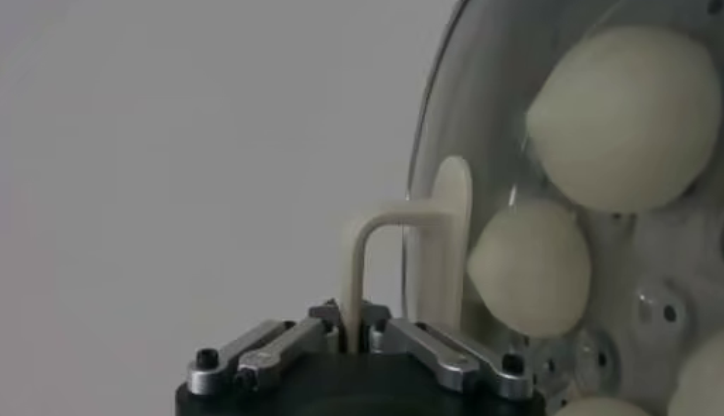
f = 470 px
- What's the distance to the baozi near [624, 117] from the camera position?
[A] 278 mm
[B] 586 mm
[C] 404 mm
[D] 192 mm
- D
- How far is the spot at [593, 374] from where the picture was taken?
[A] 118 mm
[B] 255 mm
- B
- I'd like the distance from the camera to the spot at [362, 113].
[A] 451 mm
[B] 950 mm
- A
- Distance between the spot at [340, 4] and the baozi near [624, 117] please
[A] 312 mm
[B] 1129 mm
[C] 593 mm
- A
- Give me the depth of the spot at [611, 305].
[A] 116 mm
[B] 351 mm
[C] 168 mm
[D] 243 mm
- D
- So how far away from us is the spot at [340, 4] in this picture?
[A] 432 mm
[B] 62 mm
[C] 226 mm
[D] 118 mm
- A
